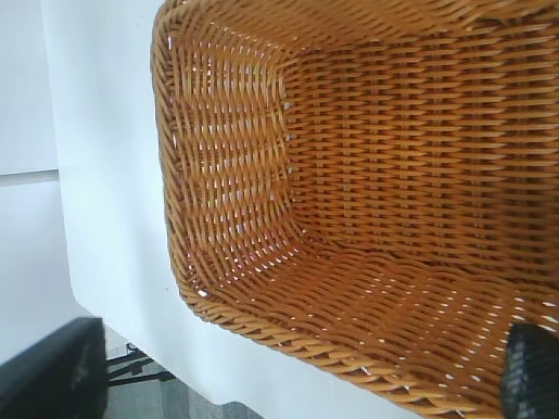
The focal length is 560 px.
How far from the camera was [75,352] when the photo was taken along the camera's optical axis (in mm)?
106

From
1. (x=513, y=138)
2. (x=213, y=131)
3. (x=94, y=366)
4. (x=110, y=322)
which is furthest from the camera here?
(x=110, y=322)

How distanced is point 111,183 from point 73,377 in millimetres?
551

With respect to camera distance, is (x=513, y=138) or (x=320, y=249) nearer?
(x=513, y=138)

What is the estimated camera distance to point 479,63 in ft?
0.827

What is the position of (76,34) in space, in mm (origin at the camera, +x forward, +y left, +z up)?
(637, 223, 194)

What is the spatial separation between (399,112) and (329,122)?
0.053 m

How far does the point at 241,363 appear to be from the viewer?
47.3 centimetres

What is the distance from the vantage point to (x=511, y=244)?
0.829 feet

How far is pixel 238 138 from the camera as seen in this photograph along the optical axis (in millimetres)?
352

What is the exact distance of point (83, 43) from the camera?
0.628 meters

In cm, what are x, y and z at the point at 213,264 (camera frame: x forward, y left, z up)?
(35.0, 4.1, -3.5)

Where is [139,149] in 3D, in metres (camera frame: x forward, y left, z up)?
(0.560, 0.137, 0.059)

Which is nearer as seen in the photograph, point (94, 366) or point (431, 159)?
point (94, 366)

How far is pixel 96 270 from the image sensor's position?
0.718m

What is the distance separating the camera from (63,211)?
0.791 m

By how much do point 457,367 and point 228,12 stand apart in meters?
0.207

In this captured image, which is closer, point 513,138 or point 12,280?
point 513,138

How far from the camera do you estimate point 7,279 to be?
0.816 m

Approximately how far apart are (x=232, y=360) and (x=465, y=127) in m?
0.307

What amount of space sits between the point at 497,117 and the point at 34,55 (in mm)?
670

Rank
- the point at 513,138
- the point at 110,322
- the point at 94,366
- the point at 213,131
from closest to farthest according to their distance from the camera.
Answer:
1. the point at 94,366
2. the point at 513,138
3. the point at 213,131
4. the point at 110,322

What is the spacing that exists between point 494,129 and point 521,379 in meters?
0.166
